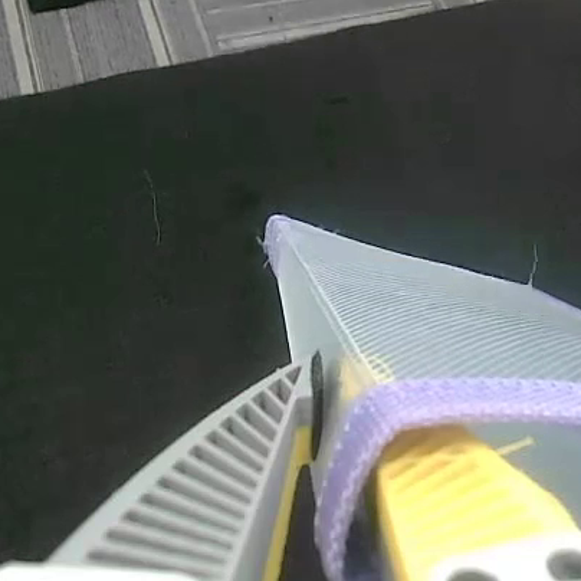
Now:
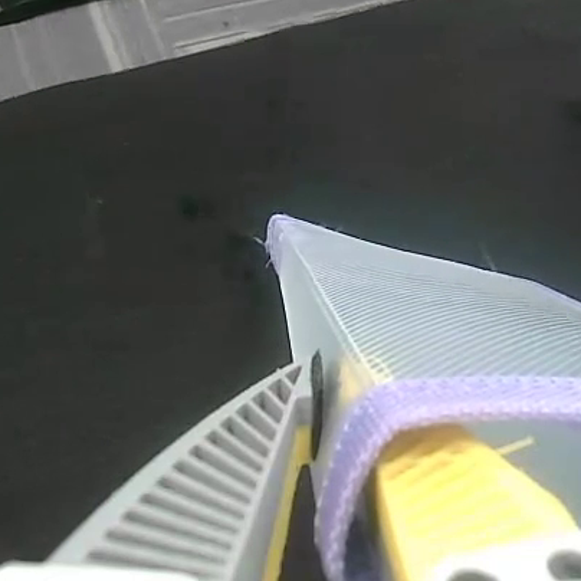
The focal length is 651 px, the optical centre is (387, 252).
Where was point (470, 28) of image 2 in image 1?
[529, 35]
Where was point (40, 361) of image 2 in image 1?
[90, 347]
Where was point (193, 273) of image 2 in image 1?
[243, 269]
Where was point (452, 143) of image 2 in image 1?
[506, 151]
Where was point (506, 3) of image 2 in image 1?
[567, 12]
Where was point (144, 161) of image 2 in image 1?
[200, 154]
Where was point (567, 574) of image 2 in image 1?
on the gripper
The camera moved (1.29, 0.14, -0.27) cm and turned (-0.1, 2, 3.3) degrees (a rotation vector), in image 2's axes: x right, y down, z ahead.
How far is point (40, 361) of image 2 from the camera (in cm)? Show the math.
Match in image 1: (90, 347)
Lens distortion: small
Corrected for the turn = (90, 347) rotated by (0.1, -2, -3.3) degrees = (68, 365)
Disparity in x = 68 - 40 = 28 px
Pixels from centre = 68 - 387 = -319 px
Depth = (focal length * move right - pixels from centre * move ahead) / disparity = (651 * 1.29 - (-319) * (-0.27)) / 28 = (839.79 - 86.13) / 28 = 753.66 / 28 = 26.9 cm
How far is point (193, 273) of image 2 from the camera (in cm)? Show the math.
Match in image 1: (243, 269)
Lens distortion: small
Corrected for the turn = (243, 269) rotated by (0.1, -2, -3.3) degrees = (220, 277)
Disparity in x = 220 - 193 = 27 px
Pixels from centre = 220 - 387 = -167 px
Depth = (focal length * move right - pixels from centre * move ahead) / disparity = (651 * 1.29 - (-167) * (-0.27)) / 27 = (839.79 - 45.09) / 27 = 794.7 / 27 = 29.4 cm
